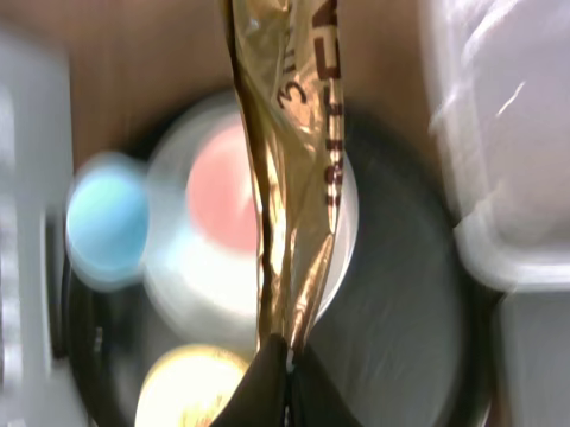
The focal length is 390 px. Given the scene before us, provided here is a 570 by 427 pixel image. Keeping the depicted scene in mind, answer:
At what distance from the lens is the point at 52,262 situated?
0.363m

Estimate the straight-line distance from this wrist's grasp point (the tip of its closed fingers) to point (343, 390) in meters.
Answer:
0.209

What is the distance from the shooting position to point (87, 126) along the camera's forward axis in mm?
390

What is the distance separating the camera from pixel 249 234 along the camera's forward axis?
0.218 metres

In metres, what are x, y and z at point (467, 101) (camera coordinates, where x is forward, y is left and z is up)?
(0.253, -0.121, 0.074)

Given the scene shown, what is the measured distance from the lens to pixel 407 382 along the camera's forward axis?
0.260m

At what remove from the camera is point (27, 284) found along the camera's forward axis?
1.121ft

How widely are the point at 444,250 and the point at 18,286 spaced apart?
1.150 feet

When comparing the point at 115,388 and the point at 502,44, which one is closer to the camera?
the point at 502,44

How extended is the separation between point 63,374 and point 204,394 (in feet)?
0.565

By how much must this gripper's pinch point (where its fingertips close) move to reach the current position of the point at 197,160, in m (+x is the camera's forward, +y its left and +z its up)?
(0.133, 0.052, 0.066)

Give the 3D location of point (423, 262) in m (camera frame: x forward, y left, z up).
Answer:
(0.260, -0.094, -0.033)

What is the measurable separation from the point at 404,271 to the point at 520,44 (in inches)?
6.49

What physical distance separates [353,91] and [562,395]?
0.238m

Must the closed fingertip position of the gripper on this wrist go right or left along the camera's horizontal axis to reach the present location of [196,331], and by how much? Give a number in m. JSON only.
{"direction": "left", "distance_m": 0.069}

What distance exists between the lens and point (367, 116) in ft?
0.921

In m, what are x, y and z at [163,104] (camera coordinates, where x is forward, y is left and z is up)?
(0.354, 0.112, 0.100)

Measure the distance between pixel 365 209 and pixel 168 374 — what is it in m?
0.186

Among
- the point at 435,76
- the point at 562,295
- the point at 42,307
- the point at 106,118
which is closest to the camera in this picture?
the point at 562,295

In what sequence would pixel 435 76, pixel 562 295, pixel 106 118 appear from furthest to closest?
pixel 106 118 > pixel 435 76 > pixel 562 295

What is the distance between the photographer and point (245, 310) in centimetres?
30.7

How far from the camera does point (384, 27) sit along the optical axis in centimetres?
28.0

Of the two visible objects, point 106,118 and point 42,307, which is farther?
point 106,118

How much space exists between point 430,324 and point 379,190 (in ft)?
0.318

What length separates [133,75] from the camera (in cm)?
37.1

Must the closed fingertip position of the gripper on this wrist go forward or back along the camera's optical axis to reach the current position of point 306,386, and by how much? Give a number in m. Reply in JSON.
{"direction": "back", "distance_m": 0.028}

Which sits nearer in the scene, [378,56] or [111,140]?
[378,56]
